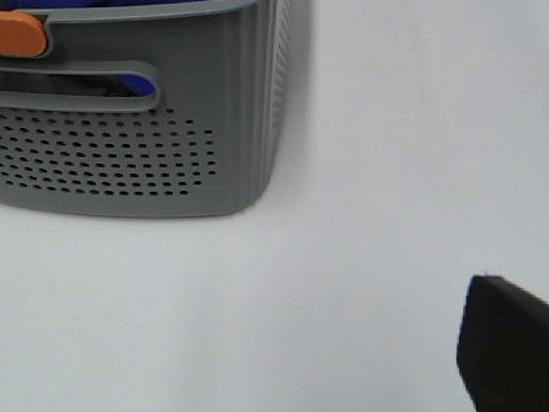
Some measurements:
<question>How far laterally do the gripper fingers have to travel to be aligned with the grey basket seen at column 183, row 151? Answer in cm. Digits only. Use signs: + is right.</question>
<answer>-2.0</answer>
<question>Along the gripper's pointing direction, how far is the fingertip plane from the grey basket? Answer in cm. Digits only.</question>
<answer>25.5</answer>
